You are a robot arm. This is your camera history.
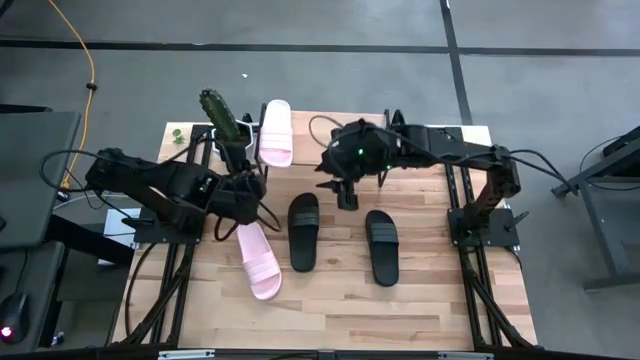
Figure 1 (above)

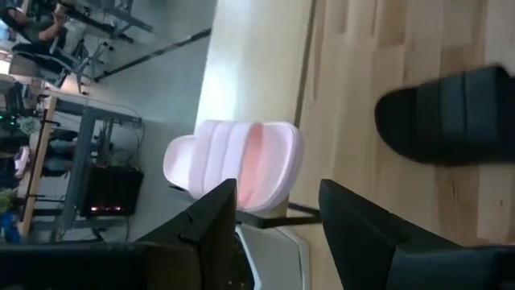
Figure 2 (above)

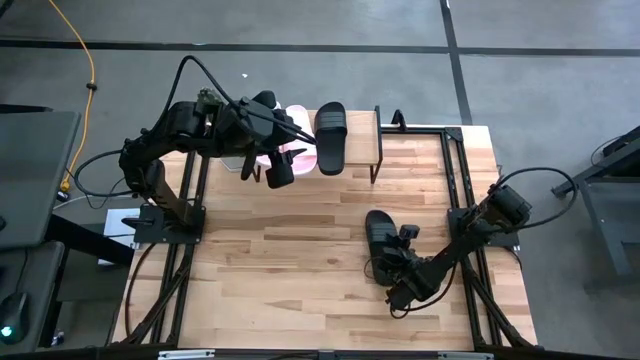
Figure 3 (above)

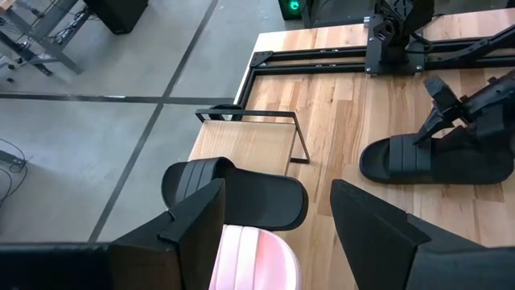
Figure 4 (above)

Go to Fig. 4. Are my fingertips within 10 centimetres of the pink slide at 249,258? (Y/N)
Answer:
N.
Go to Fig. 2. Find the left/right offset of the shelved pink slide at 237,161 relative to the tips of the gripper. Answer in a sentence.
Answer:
With respect to the gripper tips, the lateral displacement of the shelved pink slide at 237,161 is 3 centimetres left.
